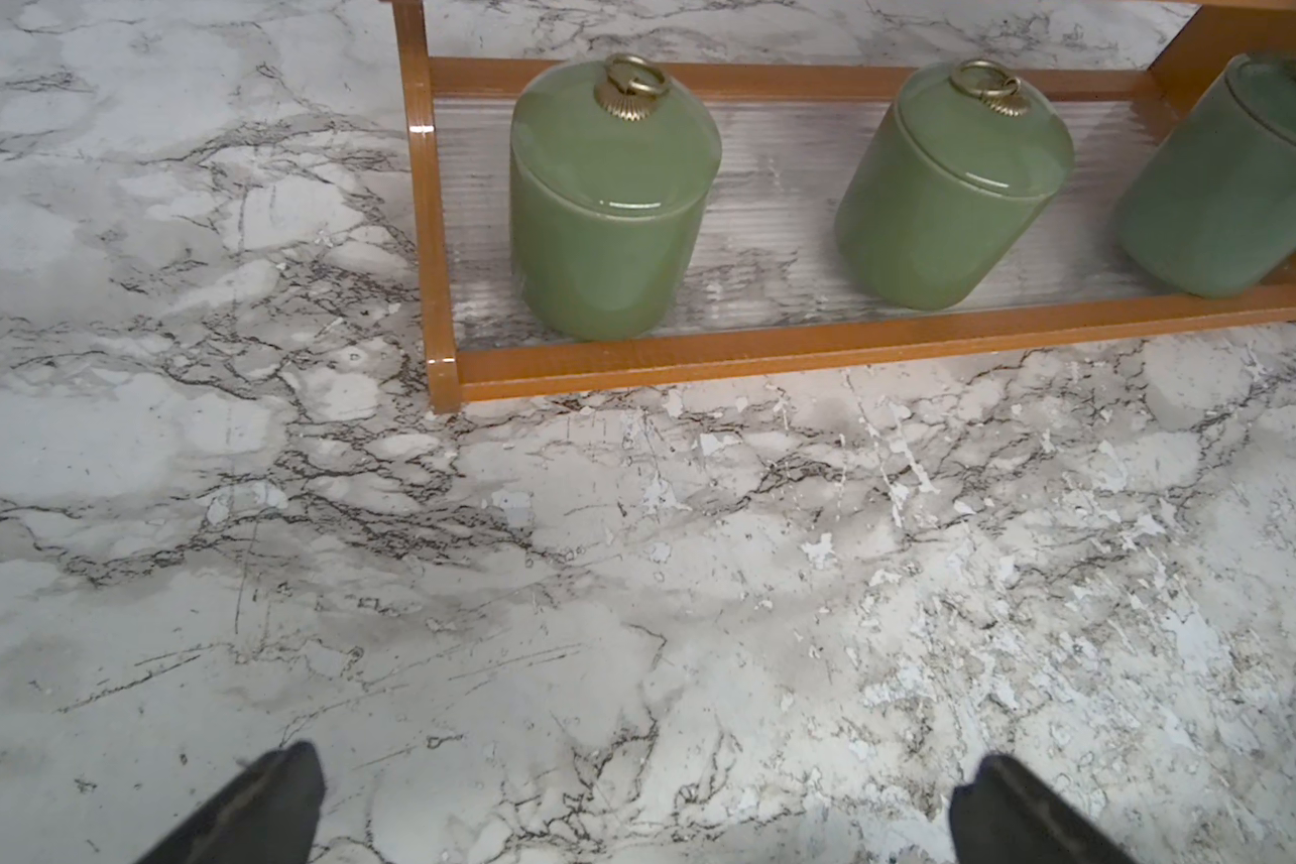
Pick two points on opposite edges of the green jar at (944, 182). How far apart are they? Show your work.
True size ≈ 7.0 cm
Edge pixels: (879, 127), (1013, 241)
Size in pixels = √((1013 − 879)² + (241 − 127)²) = 176 px
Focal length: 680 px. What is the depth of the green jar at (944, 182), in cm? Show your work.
Depth = focal length × true size ÷ size in pixels = 680 × 7.0 ÷ 176 = 27.0 cm
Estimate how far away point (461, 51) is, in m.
0.383
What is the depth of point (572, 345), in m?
0.276
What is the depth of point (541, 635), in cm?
24.2
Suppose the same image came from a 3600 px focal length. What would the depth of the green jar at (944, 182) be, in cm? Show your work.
Depth = focal length × true size ÷ size in pixels = 3600 × 7.0 ÷ 176 = 143.2 cm
